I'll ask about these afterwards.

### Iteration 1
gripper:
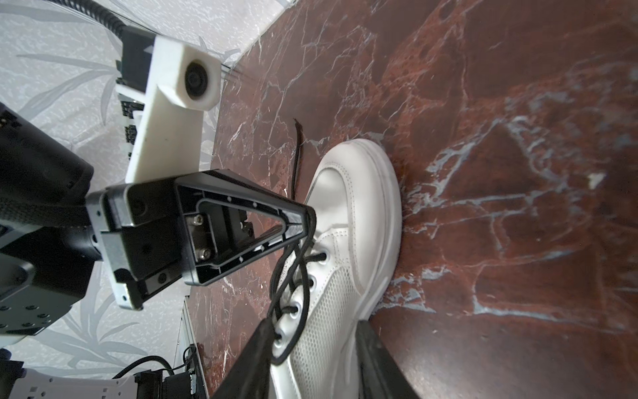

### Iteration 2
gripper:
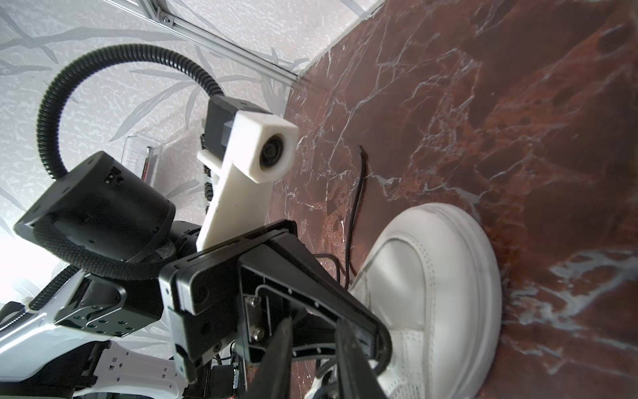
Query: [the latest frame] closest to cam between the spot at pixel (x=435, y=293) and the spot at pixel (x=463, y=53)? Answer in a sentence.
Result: Out of the spot at pixel (x=435, y=293) and the spot at pixel (x=463, y=53), closest to the camera is the spot at pixel (x=435, y=293).
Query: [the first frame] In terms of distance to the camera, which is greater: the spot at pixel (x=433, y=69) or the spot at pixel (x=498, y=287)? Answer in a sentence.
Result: Comparing how far the spot at pixel (x=433, y=69) and the spot at pixel (x=498, y=287) are from the camera, the farther is the spot at pixel (x=433, y=69).
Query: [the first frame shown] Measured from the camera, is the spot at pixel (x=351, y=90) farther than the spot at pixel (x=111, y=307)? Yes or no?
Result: no
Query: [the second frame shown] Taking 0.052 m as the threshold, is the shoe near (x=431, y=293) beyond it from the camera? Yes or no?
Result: yes
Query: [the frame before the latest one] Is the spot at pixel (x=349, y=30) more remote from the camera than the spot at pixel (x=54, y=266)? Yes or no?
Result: yes
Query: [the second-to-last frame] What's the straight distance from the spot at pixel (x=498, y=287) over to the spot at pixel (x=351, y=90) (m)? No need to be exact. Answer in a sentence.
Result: A straight line from the spot at pixel (x=498, y=287) to the spot at pixel (x=351, y=90) would be 0.19 m long.
